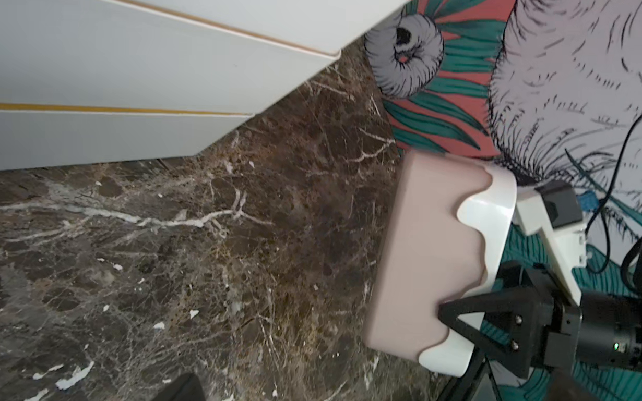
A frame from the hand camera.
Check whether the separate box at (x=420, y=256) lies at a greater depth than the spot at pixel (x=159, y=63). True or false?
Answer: True
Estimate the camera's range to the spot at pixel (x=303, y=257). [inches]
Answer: 17.0
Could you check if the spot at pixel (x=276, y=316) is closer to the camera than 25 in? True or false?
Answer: True
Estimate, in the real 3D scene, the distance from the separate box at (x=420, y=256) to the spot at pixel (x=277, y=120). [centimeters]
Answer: 26.9
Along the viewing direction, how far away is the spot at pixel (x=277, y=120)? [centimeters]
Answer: 46.8
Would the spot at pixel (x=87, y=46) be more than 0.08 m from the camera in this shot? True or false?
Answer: True
